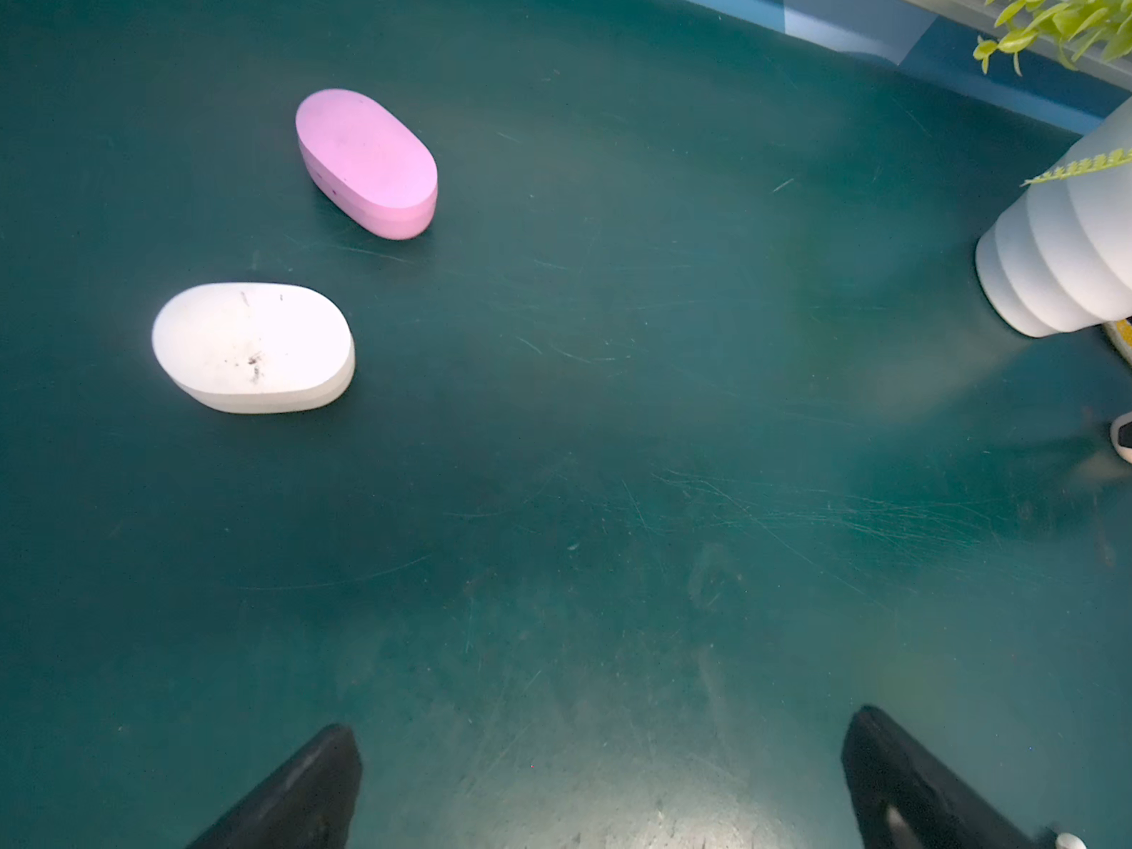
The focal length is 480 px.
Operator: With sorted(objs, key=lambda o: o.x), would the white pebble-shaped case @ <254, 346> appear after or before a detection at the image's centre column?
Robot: before
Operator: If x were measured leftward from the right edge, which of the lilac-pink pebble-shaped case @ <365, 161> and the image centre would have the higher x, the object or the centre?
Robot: the object
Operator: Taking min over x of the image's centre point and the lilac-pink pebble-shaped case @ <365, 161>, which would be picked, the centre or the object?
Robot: the object
